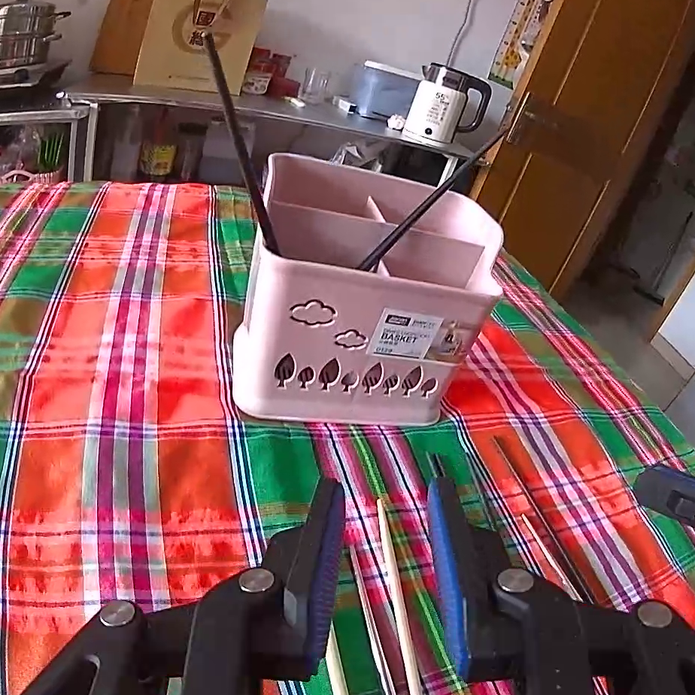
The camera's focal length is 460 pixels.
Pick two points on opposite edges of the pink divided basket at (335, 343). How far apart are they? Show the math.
Actual span ≈ 17.3 cm
Edges: (345, 422), (395, 177)
Apparent span = √((395 - 345)² + (422 - 177)²) = 250 px
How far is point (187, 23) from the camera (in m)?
0.861
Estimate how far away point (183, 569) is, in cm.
19.2
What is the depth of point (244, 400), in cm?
28.4
